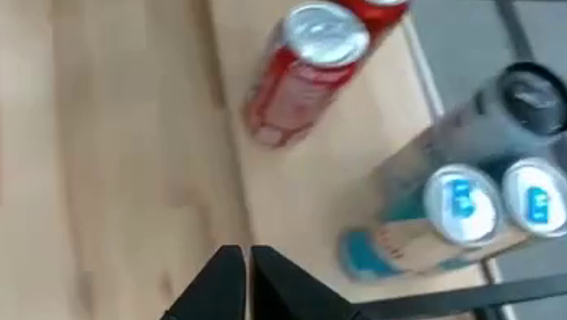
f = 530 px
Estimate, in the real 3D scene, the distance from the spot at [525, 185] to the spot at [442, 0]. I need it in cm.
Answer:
167.3
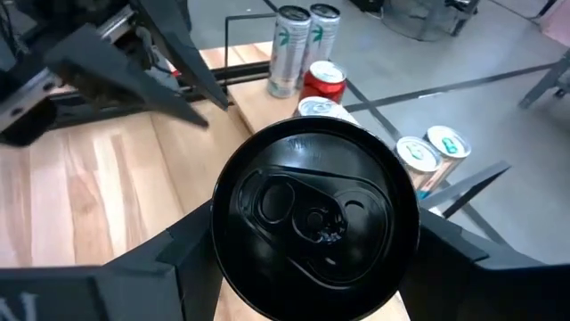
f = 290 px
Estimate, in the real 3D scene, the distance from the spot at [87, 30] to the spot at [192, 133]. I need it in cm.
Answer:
39.7
